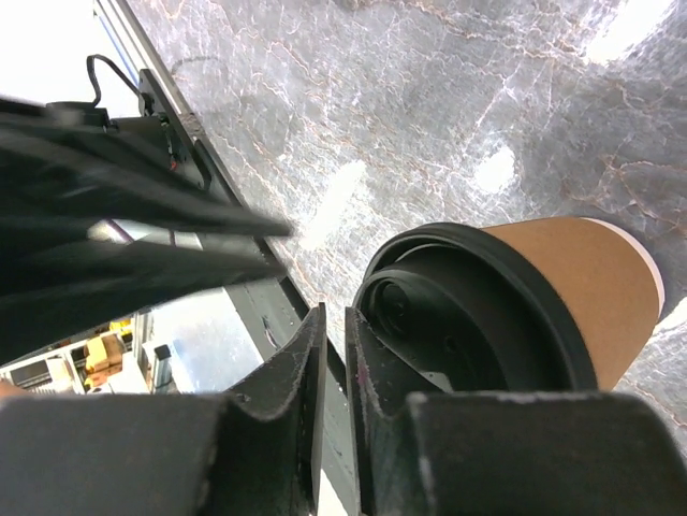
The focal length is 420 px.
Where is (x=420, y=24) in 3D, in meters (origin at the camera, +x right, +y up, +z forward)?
(0.041, 0.122, 0.218)

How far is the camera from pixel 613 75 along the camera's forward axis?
0.16 metres

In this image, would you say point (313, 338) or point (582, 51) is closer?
point (313, 338)

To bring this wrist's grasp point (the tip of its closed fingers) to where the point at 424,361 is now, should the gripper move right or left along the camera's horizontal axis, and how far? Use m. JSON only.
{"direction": "right", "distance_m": 0.028}

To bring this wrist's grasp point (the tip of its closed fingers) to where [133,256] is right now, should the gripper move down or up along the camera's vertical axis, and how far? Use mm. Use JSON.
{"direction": "up", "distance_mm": 22}

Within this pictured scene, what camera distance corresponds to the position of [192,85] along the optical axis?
0.45 meters

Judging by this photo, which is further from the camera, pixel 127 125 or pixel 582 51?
pixel 127 125

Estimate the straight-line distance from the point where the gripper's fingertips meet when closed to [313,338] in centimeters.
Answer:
3.7

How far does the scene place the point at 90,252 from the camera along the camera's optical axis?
126 mm

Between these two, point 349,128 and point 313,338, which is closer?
point 313,338

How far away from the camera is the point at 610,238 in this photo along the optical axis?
6.02 inches

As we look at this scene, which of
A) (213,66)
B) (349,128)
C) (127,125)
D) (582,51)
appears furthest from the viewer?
(127,125)

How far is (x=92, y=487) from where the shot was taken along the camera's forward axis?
0.03 meters

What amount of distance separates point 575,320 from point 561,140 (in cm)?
10.3

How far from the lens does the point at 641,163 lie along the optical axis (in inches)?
6.31

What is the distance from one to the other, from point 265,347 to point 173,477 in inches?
17.67

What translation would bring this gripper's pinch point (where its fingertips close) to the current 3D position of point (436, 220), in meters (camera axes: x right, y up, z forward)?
(0.057, 0.043, 0.095)

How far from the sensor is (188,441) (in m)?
0.03

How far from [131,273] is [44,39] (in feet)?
2.41

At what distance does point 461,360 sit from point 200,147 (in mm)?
422

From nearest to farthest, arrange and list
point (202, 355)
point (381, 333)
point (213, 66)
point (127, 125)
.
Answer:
1. point (381, 333)
2. point (213, 66)
3. point (127, 125)
4. point (202, 355)

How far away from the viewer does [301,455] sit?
74 millimetres

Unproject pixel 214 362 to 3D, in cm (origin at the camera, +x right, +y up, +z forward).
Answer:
(-19.2, -15.6, 63.0)

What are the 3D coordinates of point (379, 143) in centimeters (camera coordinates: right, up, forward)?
(2.4, 7.2, 26.2)

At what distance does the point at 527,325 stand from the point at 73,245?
0.13m

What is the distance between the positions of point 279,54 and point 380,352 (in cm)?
28.3

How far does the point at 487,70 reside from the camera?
7.73 inches
